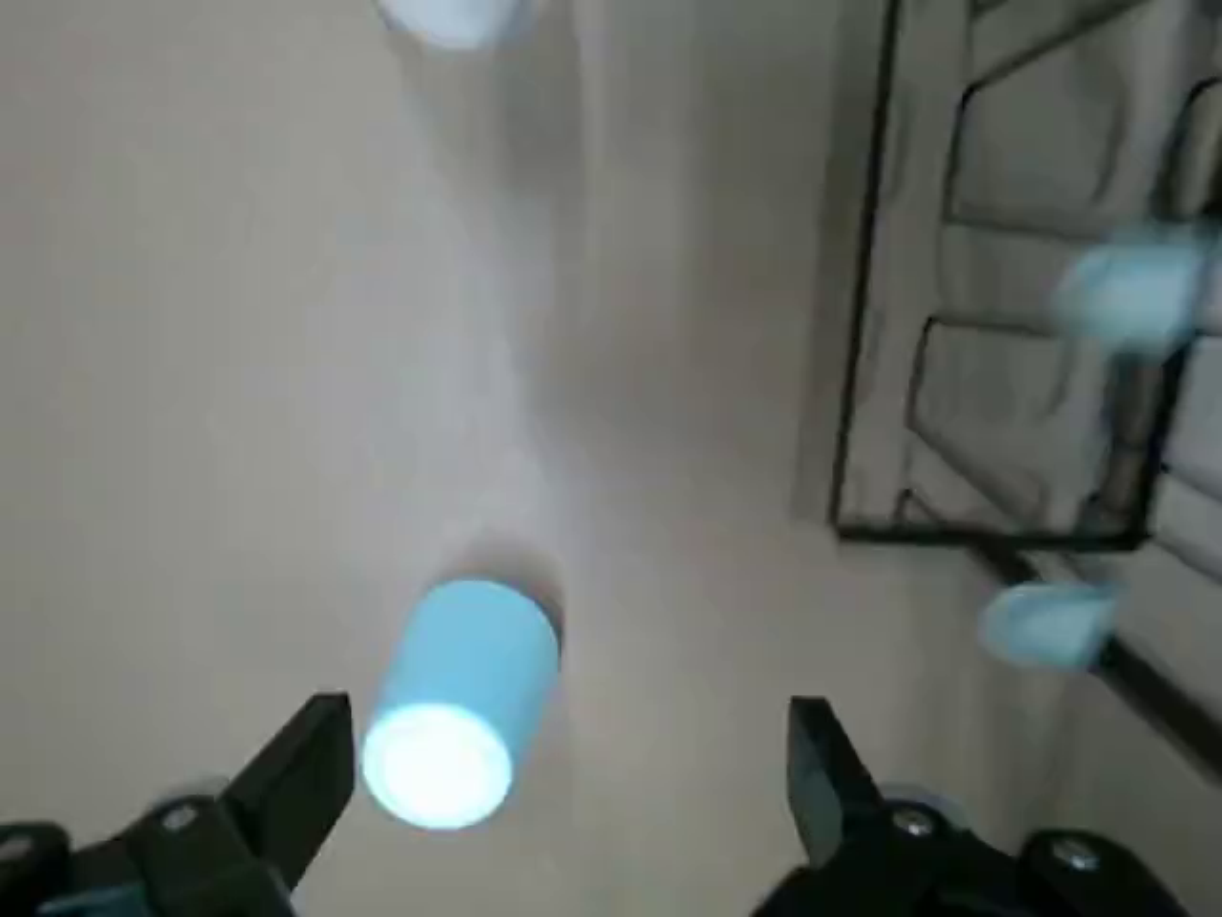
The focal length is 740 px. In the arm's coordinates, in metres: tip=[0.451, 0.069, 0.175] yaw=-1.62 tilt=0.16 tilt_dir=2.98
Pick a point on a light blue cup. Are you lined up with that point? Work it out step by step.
Light blue cup: pixel (459, 702)
Where the gripper would land: (608, 472)
Gap right in the image ≈ -0.054 m
Gap up in the image ≈ -0.066 m
Image right, in the arm's axes = (cos(yaw), sin(yaw)) = (cos(-1.62), sin(-1.62)) = (-0.049, -0.999)
Image up, in the arm's axes = (-sin(yaw), cos(yaw)) = (0.999, -0.049)
Move = gap right × image right + gap up × image up = -0.054 × (-0.049, -0.999) + (-0.066) × (0.999, -0.049) = (-0.063, 0.057) m
Target = tip + move = (0.451, 0.069) + (-0.063, 0.057) = (0.388, 0.126) m
Length of the move = √((-0.063)² + 0.057²) = 0.085 m
Lined up (within 0.02 m)? 0.085 ≥ 0.02, so no
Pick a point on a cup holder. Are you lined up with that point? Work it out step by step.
Cup holder: pixel (993, 344)
Where the gripper would land: (608, 472)
Gap right in the image ≈ 0.157 m
Gap up in the image ≈ 0.055 m
Image right, in the arm's axes = (cos(yaw), sin(yaw)) = (cos(-1.62), sin(-1.62)) = (-0.049, -0.999)
Image up, in the arm's axes = (-sin(yaw), cos(yaw)) = (0.999, -0.049)
Move = gap right × image right + gap up × image up = 0.157 × (-0.049, -0.999) + 0.055 × (0.999, -0.049) = (0.047, -0.160) m
Target = tip + move = (0.451, 0.069) + (0.047, -0.160) = (0.498, -0.091) m
Length of the move = √(0.047² + (-0.160)²) = 0.167 m
Lined up (within 0.02 m)? 0.167 ≥ 0.02, so no
